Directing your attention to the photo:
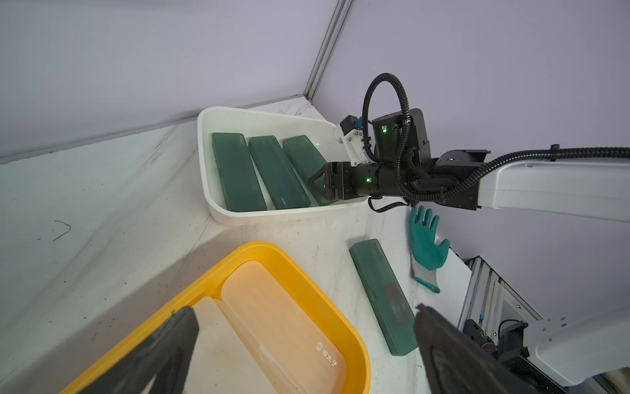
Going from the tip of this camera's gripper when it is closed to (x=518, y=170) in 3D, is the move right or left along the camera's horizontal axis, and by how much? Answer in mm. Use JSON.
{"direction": "right", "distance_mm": 234}

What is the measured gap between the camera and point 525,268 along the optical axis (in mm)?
587

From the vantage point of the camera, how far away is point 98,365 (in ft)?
0.706

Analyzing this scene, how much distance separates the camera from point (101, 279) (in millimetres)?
300

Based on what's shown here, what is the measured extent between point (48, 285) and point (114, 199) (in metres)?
0.129

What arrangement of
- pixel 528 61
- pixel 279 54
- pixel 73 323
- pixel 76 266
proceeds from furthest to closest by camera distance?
pixel 279 54 → pixel 528 61 → pixel 76 266 → pixel 73 323

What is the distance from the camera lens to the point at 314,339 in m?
0.333

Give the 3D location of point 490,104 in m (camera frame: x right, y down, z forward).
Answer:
(0.410, -0.191, 0.503)

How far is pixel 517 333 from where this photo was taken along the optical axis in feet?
1.175

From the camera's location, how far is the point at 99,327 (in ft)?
0.902

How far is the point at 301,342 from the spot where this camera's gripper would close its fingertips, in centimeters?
27.5

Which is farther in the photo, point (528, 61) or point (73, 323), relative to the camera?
point (528, 61)

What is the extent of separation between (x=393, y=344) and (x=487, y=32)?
0.614 m

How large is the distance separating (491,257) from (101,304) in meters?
0.861

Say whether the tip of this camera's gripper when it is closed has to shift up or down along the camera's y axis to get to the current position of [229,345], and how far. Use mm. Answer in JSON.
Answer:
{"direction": "down", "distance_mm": 123}

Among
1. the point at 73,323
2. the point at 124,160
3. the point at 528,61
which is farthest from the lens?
the point at 528,61

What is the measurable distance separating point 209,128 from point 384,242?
0.463m

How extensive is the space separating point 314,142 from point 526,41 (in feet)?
1.553

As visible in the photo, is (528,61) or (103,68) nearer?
(103,68)

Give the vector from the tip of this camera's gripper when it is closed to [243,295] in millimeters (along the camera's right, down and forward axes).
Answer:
(-98, 90, 232)

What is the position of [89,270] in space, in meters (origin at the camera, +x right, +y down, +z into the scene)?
(-0.299, 0.097, 0.300)

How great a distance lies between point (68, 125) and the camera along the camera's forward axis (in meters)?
0.379

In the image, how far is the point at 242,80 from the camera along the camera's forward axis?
1.866ft

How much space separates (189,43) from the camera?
422 millimetres

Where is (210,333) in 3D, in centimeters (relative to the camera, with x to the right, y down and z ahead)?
(-12.1, 15.9, 26.9)

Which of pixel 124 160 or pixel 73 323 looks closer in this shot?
pixel 73 323

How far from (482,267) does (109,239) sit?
2.804ft
